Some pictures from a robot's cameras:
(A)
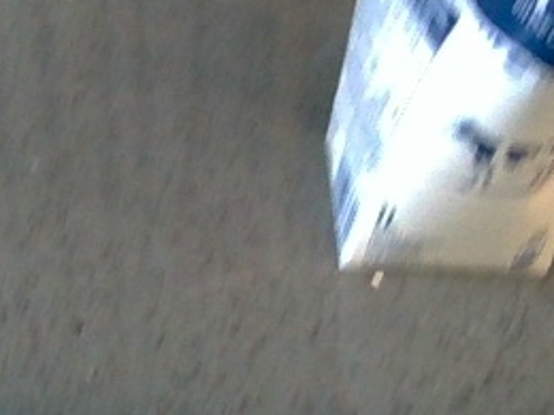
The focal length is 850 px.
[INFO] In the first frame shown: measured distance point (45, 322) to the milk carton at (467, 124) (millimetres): 147
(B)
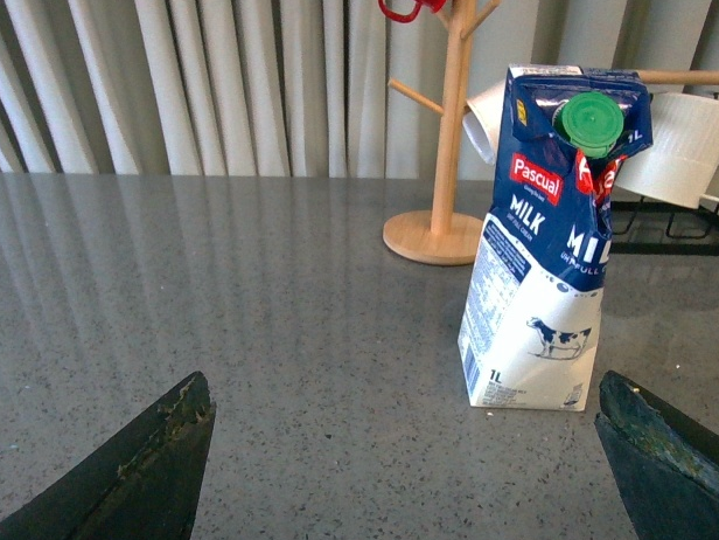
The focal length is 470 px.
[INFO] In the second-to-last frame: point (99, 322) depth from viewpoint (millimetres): 280
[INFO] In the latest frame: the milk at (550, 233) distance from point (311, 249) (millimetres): 305
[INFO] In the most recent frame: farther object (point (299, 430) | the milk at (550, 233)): point (299, 430)
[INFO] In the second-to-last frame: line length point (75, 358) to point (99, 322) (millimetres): 16
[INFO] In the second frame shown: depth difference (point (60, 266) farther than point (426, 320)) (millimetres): 67
